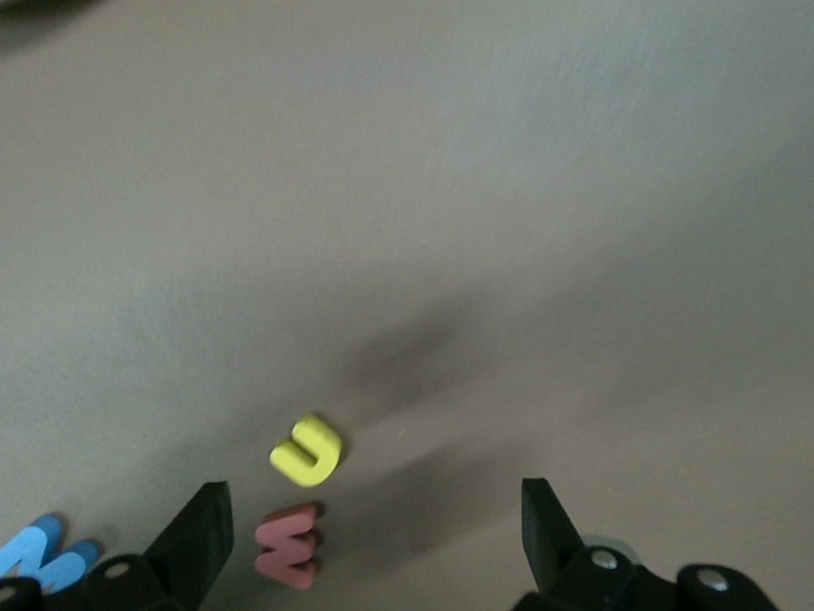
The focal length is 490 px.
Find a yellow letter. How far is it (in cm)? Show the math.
Pixel: (307, 448)
Endpoints: (287, 477), (331, 428)
Apparent span = √((331 − 287)² + (477 − 428)²) = 66 px
True span ≈ 2.7 cm
Depth = focal length × true span / apparent span = 490 × 2.7 / 66 = 20.0 cm
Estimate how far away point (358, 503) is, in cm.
21.2
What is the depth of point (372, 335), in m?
0.198
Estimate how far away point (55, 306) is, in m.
0.196
